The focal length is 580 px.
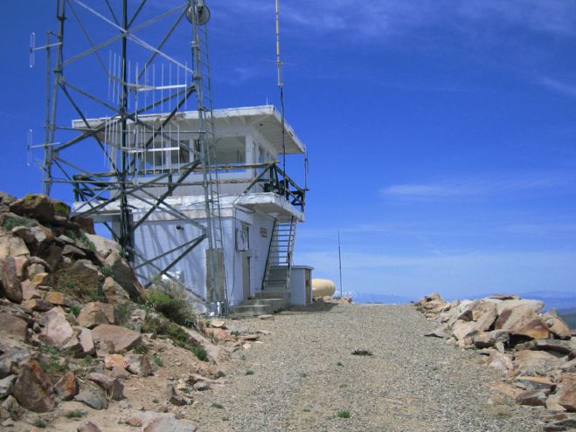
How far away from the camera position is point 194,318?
14391 mm

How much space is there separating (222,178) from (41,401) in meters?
16.6

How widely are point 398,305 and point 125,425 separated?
22168 mm

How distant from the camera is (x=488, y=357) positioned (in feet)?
42.5

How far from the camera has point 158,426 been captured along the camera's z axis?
26.2 ft

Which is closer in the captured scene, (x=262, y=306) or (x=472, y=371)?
(x=472, y=371)

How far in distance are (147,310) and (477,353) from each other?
7.64 meters

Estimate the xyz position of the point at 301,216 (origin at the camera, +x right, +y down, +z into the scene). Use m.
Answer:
(0.61, 0.04, 27.23)

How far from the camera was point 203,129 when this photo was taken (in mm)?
18789

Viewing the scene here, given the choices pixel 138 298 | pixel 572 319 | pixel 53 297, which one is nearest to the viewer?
pixel 53 297

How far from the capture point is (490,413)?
8943mm

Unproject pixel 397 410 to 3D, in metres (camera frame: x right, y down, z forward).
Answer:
(1.72, 3.07, 9.14)

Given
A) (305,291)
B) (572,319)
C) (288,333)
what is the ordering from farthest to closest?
(572,319) → (305,291) → (288,333)

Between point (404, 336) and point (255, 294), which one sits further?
point (255, 294)

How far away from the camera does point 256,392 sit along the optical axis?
1037cm

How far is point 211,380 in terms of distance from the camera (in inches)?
435

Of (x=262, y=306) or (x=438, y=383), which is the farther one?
(x=262, y=306)

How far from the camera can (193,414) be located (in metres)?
9.03

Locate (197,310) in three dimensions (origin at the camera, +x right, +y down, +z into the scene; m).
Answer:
(-3.01, 3.16, 19.62)

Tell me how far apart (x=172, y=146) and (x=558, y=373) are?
17216 millimetres

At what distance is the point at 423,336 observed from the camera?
16646 millimetres

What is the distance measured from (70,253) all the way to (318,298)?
72.3ft

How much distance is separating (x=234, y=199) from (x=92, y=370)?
13195 mm
